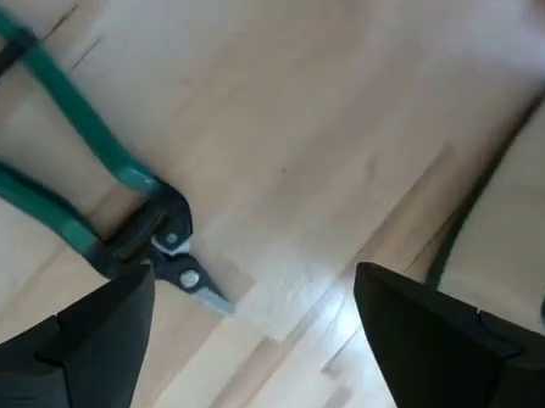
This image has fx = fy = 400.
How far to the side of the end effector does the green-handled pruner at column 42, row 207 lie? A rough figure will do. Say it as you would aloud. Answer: Eight centimetres to the left
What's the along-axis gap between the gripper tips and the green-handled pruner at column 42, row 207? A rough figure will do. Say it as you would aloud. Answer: Four centimetres
